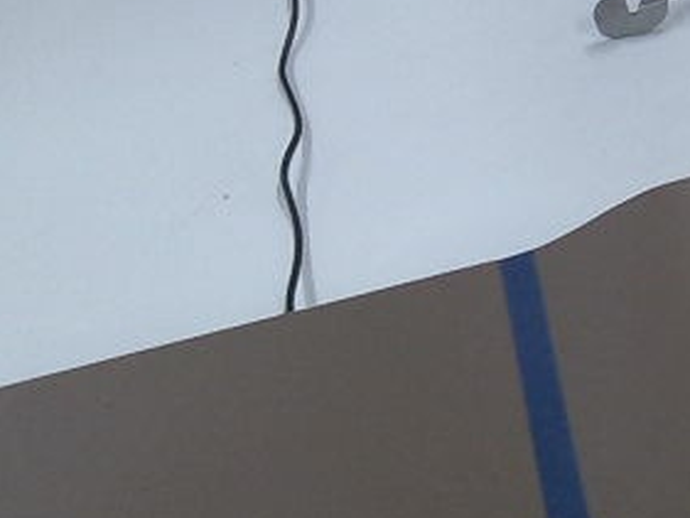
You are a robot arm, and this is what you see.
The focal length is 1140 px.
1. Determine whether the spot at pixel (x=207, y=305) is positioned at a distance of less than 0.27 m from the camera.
no
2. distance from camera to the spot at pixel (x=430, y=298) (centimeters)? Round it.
32 cm
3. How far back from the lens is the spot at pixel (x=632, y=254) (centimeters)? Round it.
31 cm
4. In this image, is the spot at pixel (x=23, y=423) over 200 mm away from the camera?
yes
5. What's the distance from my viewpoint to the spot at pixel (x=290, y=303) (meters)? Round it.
0.49 m
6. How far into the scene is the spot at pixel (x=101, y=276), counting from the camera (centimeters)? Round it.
54 cm
